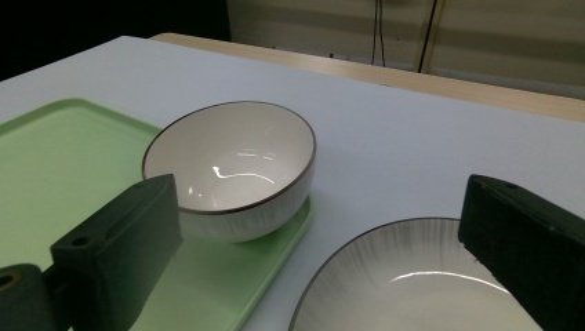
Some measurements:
Query: Point column 21, row 162 or point column 195, row 200, which one's closer? Return JSON.
Result: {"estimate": "point column 195, row 200"}
Query: Give an estimate of the distance between point column 195, row 200 and point column 438, row 211. Report lengths in inches. Return JSON.
Result: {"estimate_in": 7.4}
Query: Give me the range from the camera to point column 438, row 211. Report lengths in inches. Return JSON.
Result: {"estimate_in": 9.0}
Query: Which is farther away in this picture, point column 338, row 240 or point column 446, row 42? Return JSON.
Result: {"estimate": "point column 446, row 42"}
Query: is point column 31, row 244 closer than 20 inches to the camera
Return JSON.
Result: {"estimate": true}
Query: Looking at this photo, what's the depth of point column 302, row 228? Report lengths in inches. Return JSON.
Result: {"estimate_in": 8.4}
Query: Measure point column 338, row 240 to point column 21, row 162, straight line. Report lengths in inches. Return JSON.
Result: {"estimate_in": 12.8}
Query: How much distance lies between point column 446, row 42 and point column 302, row 228, point to point? Report lengths in inches. Return JSON.
Result: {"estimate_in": 55.8}
